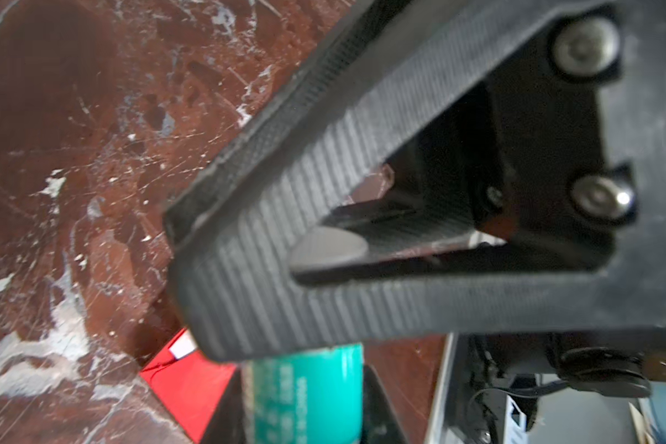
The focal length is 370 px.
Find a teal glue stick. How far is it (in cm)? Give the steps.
Pixel: (303, 421)
Endpoints: (248, 426), (362, 426)
Size in pixels = 362 - 248 = 114 px
True size ≈ 1.9 cm
Depth = focal length * true size / size in pixels = 370 * 1.9 / 114 = 6.2 cm
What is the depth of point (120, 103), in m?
0.24
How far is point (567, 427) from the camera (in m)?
0.42
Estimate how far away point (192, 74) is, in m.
0.28
